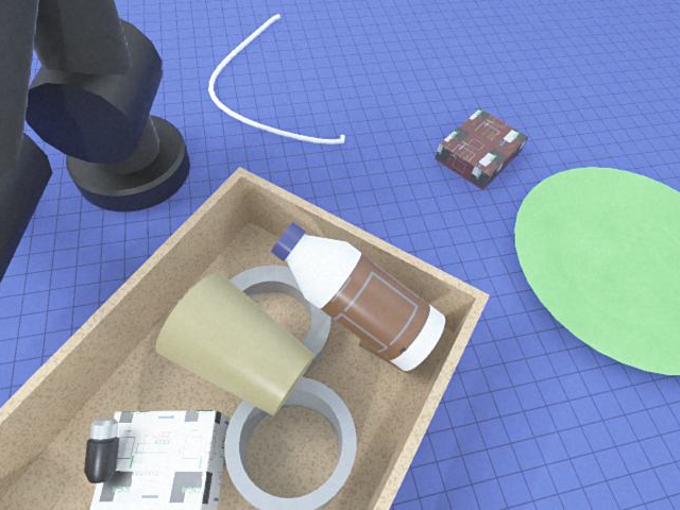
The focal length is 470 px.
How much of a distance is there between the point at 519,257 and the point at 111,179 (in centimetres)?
43.1

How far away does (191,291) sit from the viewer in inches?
12.95

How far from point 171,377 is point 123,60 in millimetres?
280

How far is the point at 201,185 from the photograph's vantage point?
0.540 meters

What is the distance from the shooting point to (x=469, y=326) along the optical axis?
1.253 ft

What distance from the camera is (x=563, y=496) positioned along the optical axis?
38.7 centimetres

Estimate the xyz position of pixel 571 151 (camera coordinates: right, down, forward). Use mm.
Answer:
(298, -133, 606)

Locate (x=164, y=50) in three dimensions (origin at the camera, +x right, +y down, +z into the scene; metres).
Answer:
(-0.245, -0.285, 0.665)

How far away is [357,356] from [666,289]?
339mm

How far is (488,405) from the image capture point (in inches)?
16.70

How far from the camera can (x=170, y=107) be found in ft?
1.983

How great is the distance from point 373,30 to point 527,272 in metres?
0.455

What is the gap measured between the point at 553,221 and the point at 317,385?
33.3 cm

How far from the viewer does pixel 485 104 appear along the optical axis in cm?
64.5

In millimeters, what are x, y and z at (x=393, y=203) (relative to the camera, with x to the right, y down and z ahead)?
(62, -59, 542)

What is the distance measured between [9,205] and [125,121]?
0.124 m

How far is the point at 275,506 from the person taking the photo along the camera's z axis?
32.7cm

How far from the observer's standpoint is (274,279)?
0.449 m
